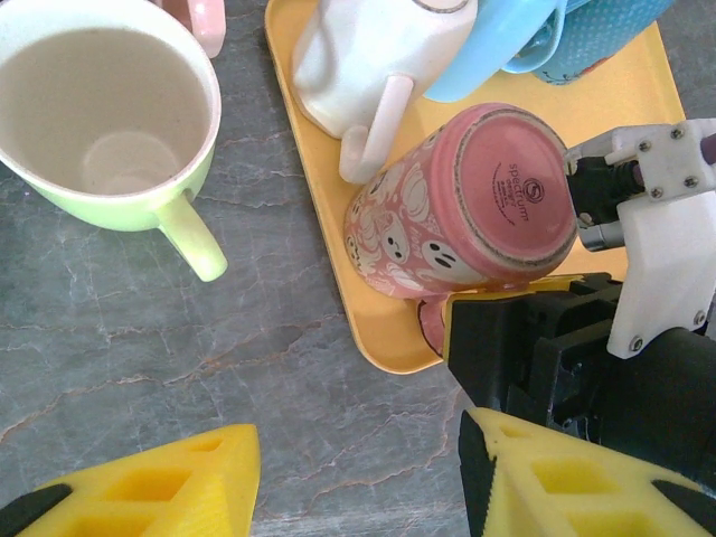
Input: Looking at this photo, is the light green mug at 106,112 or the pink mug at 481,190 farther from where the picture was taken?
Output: It would be the light green mug.
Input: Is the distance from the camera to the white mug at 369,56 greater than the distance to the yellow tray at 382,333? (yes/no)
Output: no
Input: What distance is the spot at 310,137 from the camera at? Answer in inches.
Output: Its depth is about 11.5in.
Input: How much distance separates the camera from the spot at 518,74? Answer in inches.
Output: Close to 14.3in.
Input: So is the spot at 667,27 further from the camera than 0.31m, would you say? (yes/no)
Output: yes
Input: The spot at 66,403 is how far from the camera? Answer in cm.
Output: Estimated at 22.9cm.
